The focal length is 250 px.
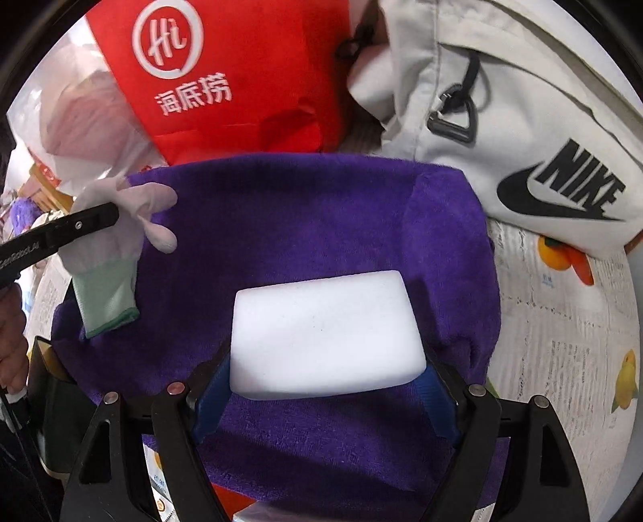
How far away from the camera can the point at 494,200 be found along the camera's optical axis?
0.145 meters

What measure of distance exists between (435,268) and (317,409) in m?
0.097

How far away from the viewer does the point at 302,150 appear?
18.9 cm

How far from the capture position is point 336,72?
0.496 ft

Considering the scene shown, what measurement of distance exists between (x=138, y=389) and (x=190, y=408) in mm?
127

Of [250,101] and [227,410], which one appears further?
[250,101]

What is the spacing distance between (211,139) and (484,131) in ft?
0.750

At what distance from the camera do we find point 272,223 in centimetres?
17.9

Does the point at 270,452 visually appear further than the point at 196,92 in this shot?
No

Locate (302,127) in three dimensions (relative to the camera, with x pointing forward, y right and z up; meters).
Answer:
(0.169, -0.019, 0.115)

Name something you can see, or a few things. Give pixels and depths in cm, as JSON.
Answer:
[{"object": "white sponge", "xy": [326, 337], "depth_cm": 9.7}, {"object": "purple towel", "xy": [306, 209], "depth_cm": 17.8}]

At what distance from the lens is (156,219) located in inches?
7.83

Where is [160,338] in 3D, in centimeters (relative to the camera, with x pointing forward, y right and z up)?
(14.7, -12.3, -4.8)

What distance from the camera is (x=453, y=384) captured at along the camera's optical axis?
71mm

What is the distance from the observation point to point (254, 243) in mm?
174

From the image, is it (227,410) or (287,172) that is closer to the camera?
(227,410)

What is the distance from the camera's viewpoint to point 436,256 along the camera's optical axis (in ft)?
0.400

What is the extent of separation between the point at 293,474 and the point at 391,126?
0.814 ft
